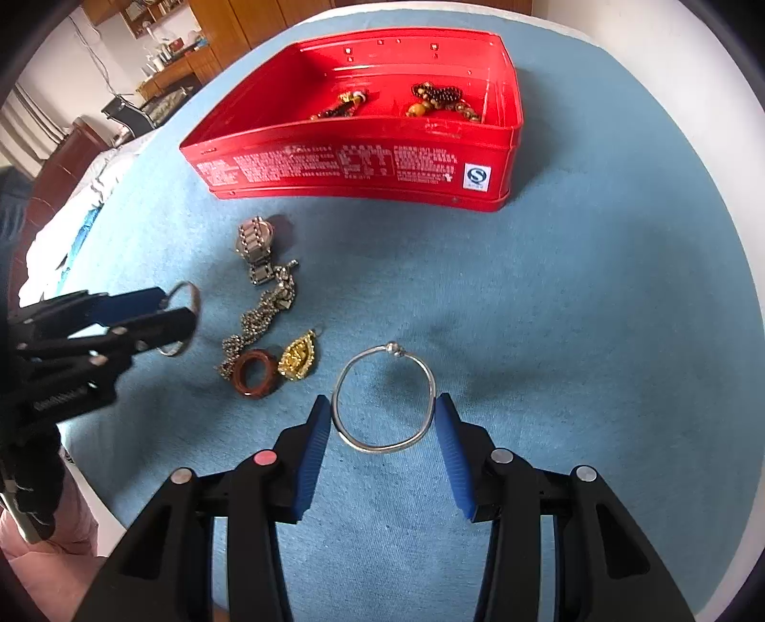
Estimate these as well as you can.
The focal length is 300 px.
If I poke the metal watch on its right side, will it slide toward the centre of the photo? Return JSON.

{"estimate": "no"}

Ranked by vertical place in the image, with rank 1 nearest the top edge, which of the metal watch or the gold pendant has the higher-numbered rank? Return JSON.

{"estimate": "the gold pendant"}

